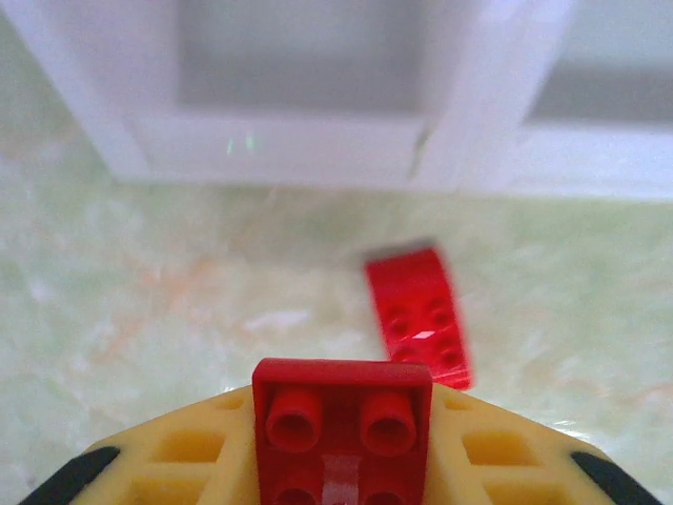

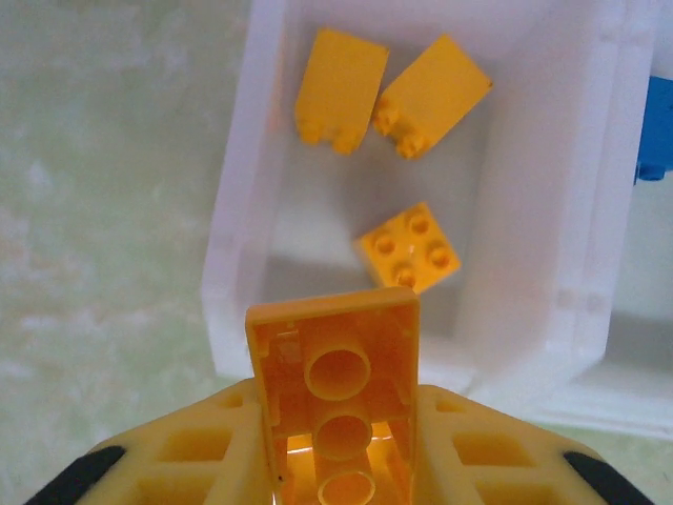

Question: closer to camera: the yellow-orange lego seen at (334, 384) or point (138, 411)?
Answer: the yellow-orange lego seen at (334, 384)

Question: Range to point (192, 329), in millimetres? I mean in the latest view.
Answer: 203 millimeters

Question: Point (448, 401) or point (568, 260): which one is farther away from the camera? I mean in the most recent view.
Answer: point (568, 260)

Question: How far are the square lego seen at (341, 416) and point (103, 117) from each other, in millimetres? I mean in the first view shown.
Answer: 112 millimeters

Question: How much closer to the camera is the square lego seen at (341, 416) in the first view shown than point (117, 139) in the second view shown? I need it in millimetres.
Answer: 130 millimeters

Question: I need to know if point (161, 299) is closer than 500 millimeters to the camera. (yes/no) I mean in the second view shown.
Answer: yes

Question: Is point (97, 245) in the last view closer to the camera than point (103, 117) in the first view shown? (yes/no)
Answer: no

